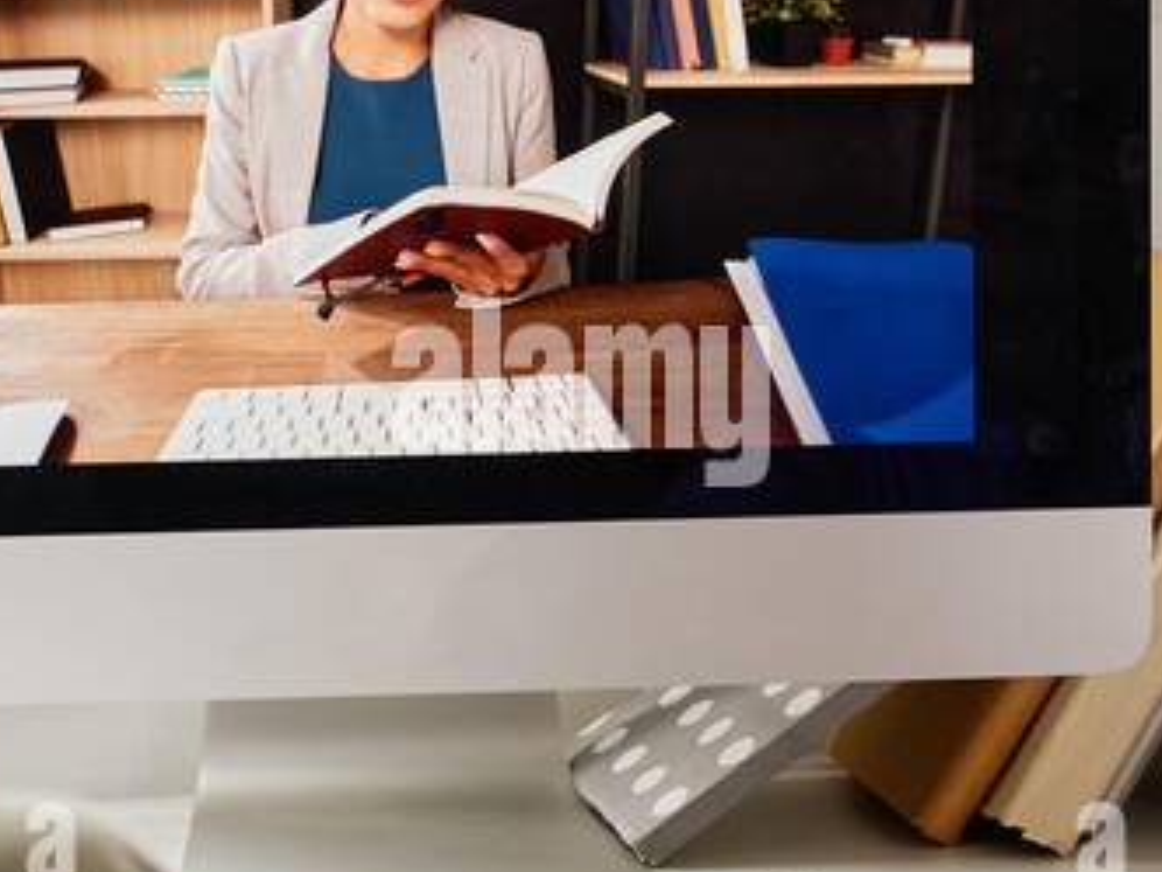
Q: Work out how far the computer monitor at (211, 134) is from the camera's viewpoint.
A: It's about 2.77 metres away.
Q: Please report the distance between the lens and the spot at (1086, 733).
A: Somewhere near 2.93 metres.
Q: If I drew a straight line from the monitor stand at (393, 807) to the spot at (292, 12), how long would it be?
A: I'd say 0.40 metres.
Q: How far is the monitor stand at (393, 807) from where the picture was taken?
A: Estimated at 2.99 metres.
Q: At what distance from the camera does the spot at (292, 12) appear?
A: 2.77 metres or so.
